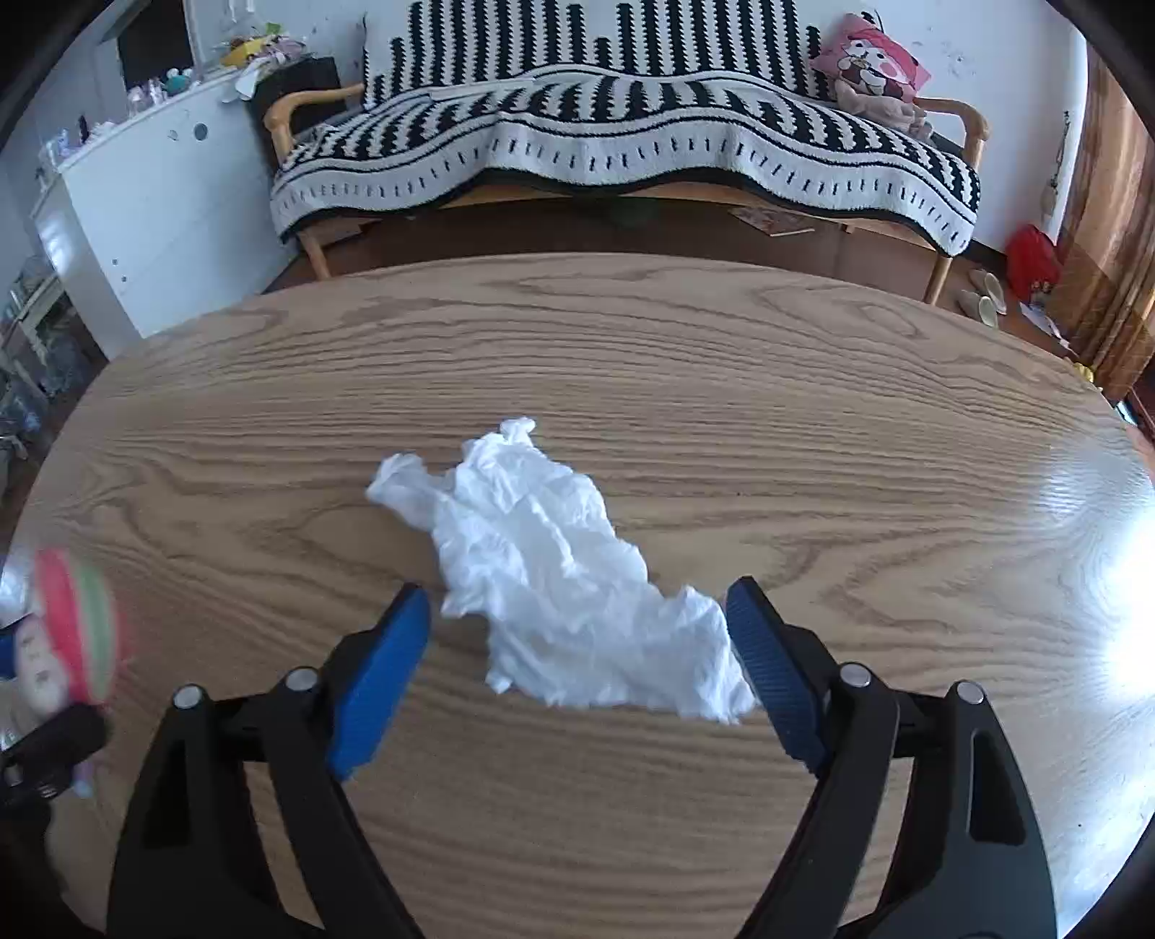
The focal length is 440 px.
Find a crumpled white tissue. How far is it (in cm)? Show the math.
Location: (571, 578)
Edges: (488, 665), (616, 535)
Size in the image = sqrt((616 - 488)**2 + (665 - 535)**2) = 182 px
Physical size ~ 5.1 cm
Depth = focal length * physical size / size in the image = 440 * 5.1 / 182 = 12.3 cm
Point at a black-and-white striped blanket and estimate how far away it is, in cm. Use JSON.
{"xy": [621, 145], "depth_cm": 63.9}
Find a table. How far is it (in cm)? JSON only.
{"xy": [867, 448], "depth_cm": 16.0}
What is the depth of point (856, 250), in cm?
115.9
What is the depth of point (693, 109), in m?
0.578
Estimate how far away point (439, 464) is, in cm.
16.8
